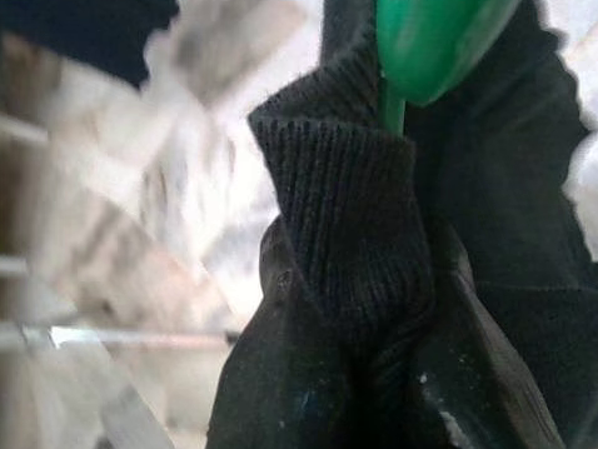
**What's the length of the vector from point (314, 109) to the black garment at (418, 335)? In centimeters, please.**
Best guess: 3.1 cm.

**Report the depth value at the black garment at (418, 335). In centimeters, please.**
That's 5.9 cm.

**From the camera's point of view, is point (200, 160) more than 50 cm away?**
Yes.

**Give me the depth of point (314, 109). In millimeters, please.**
64 mm.

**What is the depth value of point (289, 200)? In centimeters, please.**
Approximately 6.0 cm.

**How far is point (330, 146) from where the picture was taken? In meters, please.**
It's about 0.056 m away.

